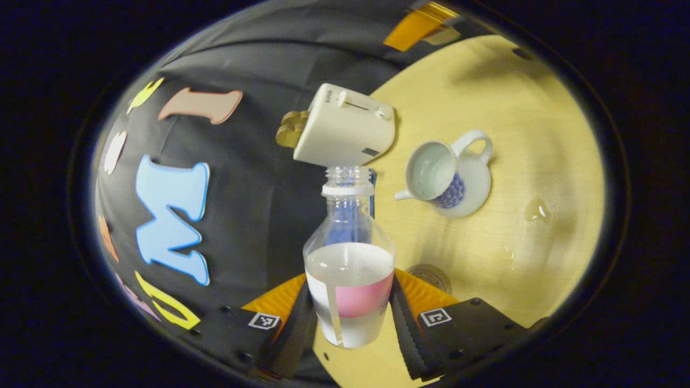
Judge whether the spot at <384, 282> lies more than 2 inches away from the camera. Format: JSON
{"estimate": true}
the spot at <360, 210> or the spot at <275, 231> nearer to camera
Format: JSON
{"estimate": "spot at <360, 210>"}
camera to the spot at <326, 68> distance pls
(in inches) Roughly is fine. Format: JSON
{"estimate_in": 12}
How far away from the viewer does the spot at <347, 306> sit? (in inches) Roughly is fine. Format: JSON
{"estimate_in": 3}
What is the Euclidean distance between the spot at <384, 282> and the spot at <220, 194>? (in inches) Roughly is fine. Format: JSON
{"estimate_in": 16}
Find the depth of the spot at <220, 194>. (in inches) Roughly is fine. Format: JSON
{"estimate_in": 13}
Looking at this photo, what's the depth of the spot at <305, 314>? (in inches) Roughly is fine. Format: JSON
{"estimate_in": 3}
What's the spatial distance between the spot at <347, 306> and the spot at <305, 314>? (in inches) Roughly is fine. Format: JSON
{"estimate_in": 1}
